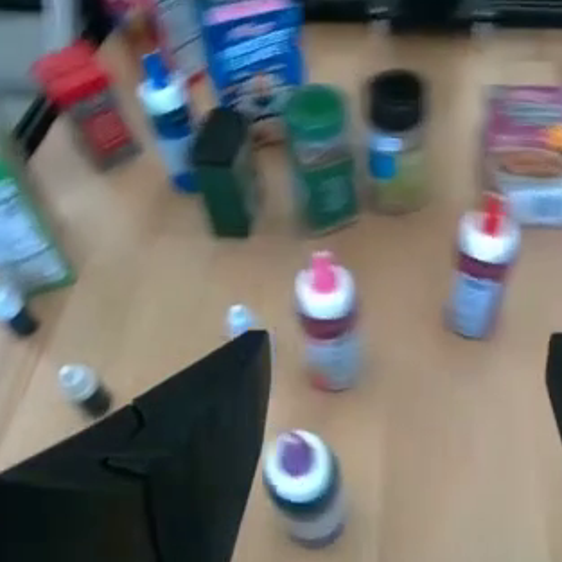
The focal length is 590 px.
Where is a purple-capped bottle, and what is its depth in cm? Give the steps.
Position in the image: (300, 465)
Edges: (275, 504), (337, 473)
Size in the image = √((337 − 275)² + (504 − 473)²) = 69 px
Real size ≈ 3.0 cm
Depth = focal length × real size / size in the image = 590 × 3.0 / 69 = 25.7 cm
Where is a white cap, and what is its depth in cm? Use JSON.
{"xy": [78, 376], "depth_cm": 34.1}
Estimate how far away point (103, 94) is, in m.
0.453
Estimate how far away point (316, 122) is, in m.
0.369
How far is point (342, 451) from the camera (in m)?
0.350
